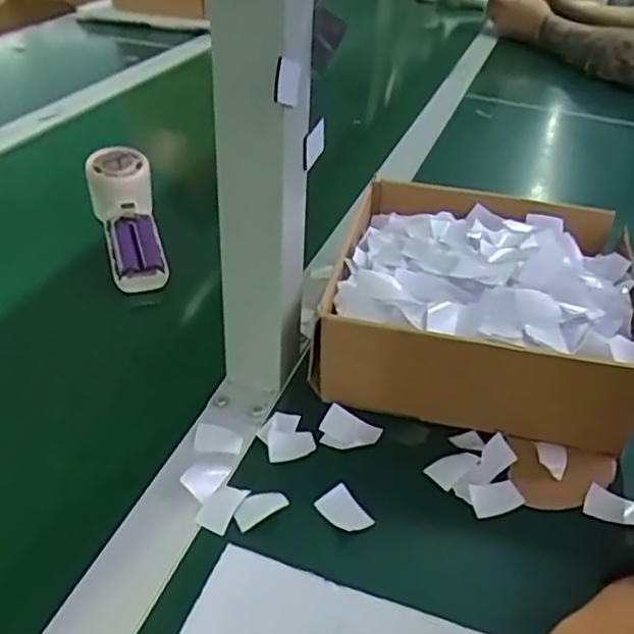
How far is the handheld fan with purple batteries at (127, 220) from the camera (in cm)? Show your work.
Edges: (113, 146), (140, 293)
True span: about 13.3 cm
Apparent span = sqrt((140 - 113)^2 + (293 - 146)^2) = 149 px
Focal length: about 660 px
Distance from the camera = focal length * true span / apparent span = 660 * 13.3 / 149 = 58.9 cm
